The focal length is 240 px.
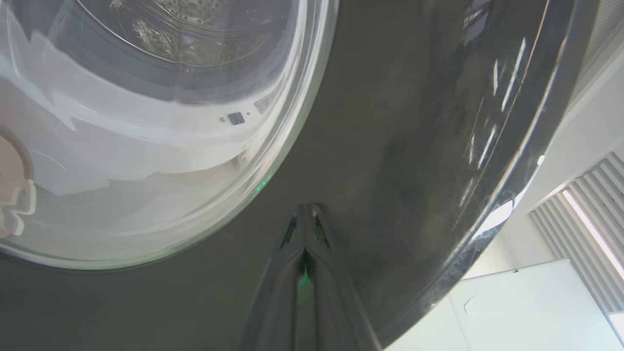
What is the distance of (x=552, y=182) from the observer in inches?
81.06

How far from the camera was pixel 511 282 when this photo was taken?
1.284m

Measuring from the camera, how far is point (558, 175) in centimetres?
198.9

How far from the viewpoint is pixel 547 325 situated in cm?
116.3

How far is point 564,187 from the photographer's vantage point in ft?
6.456

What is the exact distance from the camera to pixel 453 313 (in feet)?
4.131

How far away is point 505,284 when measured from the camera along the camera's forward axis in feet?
4.213

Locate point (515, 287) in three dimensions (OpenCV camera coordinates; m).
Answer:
(1.103, 0.541, 1.268)

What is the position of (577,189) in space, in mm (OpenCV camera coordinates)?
(2190, 0, 1879)

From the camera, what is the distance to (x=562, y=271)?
1269 mm

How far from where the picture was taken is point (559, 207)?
2033mm
